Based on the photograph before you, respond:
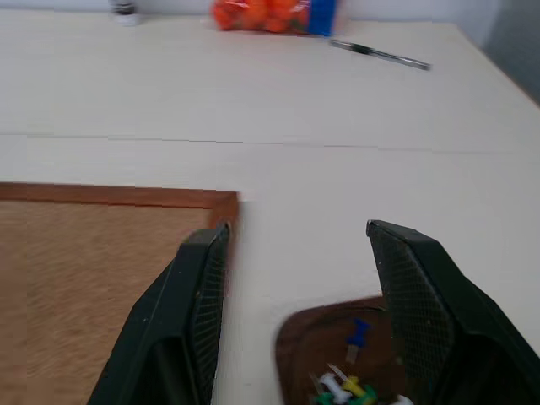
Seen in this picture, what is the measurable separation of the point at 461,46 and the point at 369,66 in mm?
182

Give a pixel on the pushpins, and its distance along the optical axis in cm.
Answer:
(351,385), 15.1 cm

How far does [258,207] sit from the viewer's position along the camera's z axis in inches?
9.83

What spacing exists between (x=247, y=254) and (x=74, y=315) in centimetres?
10.4

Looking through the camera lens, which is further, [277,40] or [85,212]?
[277,40]

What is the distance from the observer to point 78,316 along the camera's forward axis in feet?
0.580

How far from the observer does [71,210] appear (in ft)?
0.766

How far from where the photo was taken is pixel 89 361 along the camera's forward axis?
0.160 meters

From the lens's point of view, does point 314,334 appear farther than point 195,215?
No

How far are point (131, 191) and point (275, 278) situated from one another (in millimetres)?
127

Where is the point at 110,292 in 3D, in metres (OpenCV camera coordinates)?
(-0.087, 0.052, 0.187)

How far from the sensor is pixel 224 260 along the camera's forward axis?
88mm

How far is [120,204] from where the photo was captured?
238mm

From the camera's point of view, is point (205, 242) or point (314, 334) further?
point (314, 334)

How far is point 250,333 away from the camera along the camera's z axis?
17.8 cm

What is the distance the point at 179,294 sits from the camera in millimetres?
66

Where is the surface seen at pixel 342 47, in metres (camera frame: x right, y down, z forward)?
(0.116, -0.230, 0.488)

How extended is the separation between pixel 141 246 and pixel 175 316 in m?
0.162

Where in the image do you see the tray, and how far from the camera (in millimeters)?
[341,353], 162 millimeters
